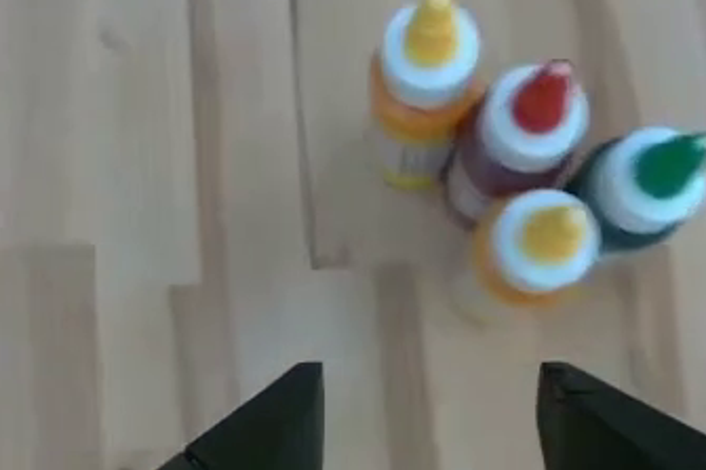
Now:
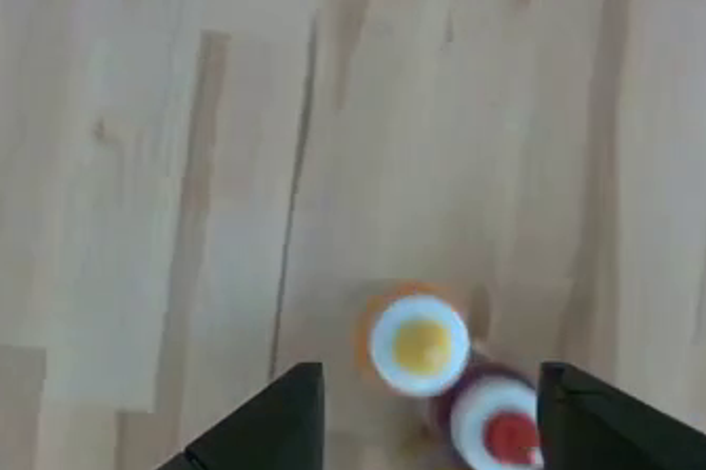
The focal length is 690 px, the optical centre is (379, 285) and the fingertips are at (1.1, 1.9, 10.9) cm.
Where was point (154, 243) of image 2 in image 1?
[174, 123]
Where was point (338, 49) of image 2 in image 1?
out of view
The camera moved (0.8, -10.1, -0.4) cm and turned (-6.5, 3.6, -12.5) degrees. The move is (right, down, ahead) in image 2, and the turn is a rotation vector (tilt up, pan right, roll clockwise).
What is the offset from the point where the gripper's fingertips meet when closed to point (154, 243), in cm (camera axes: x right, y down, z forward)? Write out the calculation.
Match in image 1: (174, 123)
Lens distortion: small
Corrected for the turn = (174, 123) rotated by (6.5, -3.6, 12.5) degrees = (169, -14)
Shift in y = -14 - 243 = -257 px
Pixels from centre = -14 - 285 = -299 px
Depth = (focal length × move down - pixels from centre × move ahead) / shift = (690 × (-10.1) - (-299) × (-0.4)) / (-257) = (-6969 - 119.6) / (-257) = -7088.6 / (-257) = 27.6 cm
Right of the camera = (x - centre x) × depth / focal length = (154 - 379) × 27.6 / 690 = -9.0 cm
Down from the camera = (y - centre y) × depth / focal length = (243 - 285) × 27.6 / 690 = -1.7 cm
From the fingertips = (right, down, depth) - fingertips = (-9.0, -1.7, 27.6) - (1.1, 1.9, 10.9) = (-10.1, -3.6, 16.7) cm
Is that point where the fingertips would close? no
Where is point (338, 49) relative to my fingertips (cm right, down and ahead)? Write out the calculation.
Match in image 1: out of view, so can't triangulate
Estimated depth ≈ 28.0 cm
Right of the camera = (x - centre x) × depth / focal length = (338 - 379) × 28.0 / 690 = -1.7 cm
Down from the camera = (y - centre y) × depth / focal length = (49 - 285) × 28.0 / 690 = -9.6 cm
From the fingertips = (right, down, depth) - fingertips = (-1.7, -9.6, 28.0) - (1.1, 1.9, 10.9) = (-2.8, -11.5, 17.1) cm
Is that point where the fingertips would close? no
